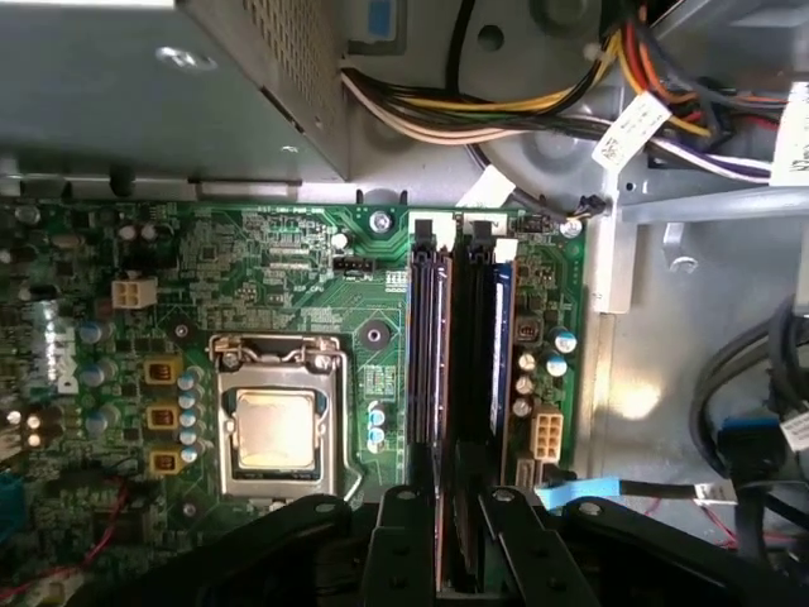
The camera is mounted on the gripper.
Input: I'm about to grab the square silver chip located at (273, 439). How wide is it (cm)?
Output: Around 3.1 cm.
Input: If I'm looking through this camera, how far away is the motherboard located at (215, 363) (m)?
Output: Around 0.192 m.
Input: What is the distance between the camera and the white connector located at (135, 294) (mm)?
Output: Around 181 mm.
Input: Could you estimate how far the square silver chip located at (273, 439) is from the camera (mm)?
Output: Around 195 mm.
